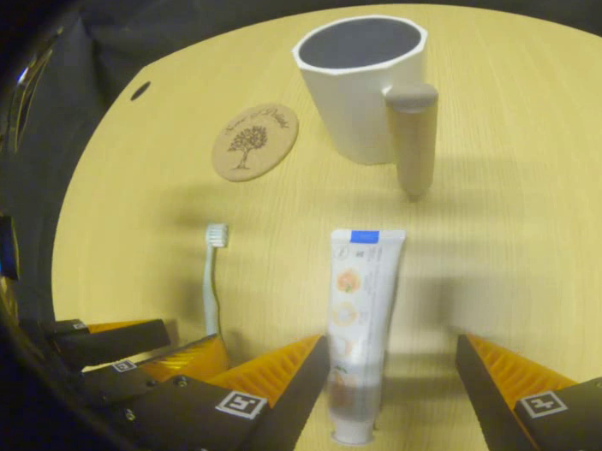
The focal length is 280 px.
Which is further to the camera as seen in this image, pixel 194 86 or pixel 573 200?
pixel 194 86

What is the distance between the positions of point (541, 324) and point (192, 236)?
0.899ft

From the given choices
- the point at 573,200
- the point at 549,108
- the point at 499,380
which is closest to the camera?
the point at 499,380

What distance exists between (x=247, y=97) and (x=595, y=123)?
36.2 cm

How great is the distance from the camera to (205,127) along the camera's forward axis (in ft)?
0.938

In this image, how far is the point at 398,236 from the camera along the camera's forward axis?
6.46 inches

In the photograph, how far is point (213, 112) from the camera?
11.55 inches

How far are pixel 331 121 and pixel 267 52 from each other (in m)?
0.262

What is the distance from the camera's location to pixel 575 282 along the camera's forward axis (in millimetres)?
113

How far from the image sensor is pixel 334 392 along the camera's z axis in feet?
0.453

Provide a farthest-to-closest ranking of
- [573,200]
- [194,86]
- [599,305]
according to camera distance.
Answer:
[194,86] > [573,200] > [599,305]

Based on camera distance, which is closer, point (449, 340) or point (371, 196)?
point (449, 340)

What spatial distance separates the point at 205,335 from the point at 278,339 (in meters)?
0.066

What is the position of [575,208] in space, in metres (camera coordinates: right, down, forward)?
(0.189, -0.017, 0.128)

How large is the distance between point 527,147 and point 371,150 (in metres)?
0.125

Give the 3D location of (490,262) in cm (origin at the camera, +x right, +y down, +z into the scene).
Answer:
(11.5, 2.6, 14.4)

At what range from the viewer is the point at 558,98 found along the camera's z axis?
0.159 m

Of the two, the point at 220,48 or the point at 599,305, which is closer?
the point at 599,305

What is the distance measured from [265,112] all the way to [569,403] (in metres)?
0.313

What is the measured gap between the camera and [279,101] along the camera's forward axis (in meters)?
0.262

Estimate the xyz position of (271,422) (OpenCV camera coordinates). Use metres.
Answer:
(-0.016, 0.071, 0.070)

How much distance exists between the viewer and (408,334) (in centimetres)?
14.9

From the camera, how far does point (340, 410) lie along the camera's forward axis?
13.2 centimetres
